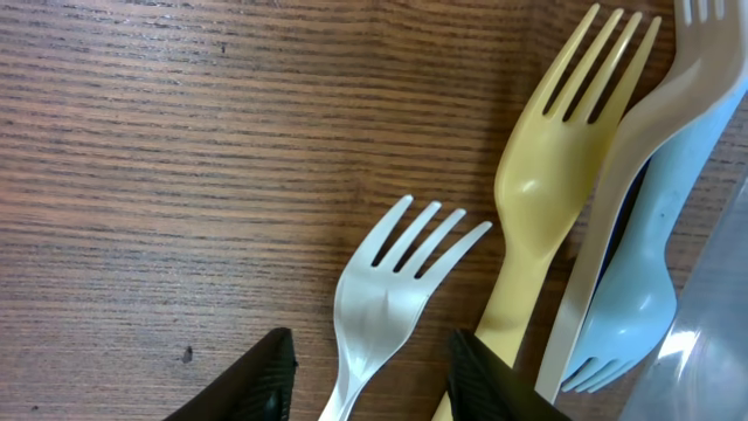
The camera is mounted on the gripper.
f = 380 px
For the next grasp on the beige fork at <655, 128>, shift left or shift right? right
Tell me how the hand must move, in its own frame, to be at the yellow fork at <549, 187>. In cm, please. 4.6 cm right, 3.5 cm up and 2.0 cm forward
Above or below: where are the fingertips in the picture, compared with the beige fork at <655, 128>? below
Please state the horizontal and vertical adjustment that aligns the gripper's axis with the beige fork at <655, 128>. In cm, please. 6.7 cm right and 5.1 cm up
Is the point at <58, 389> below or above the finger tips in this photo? below
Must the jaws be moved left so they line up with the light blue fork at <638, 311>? no
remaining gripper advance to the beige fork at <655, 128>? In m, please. 0.017 m
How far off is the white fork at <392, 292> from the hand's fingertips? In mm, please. 19 mm
